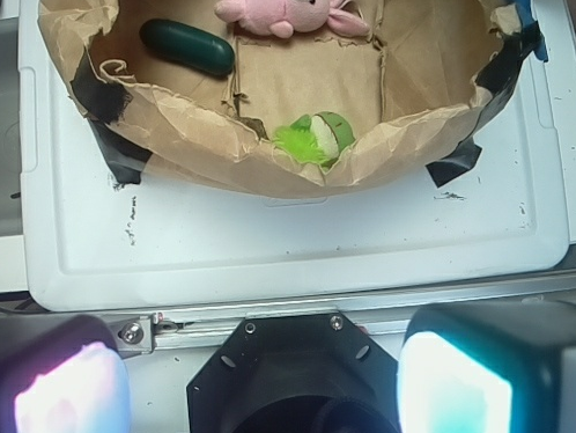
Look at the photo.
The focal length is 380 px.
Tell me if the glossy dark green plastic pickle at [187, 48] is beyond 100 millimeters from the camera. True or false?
True
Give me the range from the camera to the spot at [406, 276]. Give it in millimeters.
Roughly 288 millimeters
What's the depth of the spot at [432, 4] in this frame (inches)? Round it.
Roughly 11 inches
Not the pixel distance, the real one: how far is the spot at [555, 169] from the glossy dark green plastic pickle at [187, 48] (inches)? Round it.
Roughly 12 inches
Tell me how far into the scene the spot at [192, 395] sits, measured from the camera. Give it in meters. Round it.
Roughly 0.26 meters
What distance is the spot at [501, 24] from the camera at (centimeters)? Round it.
Roughly 17 centimeters
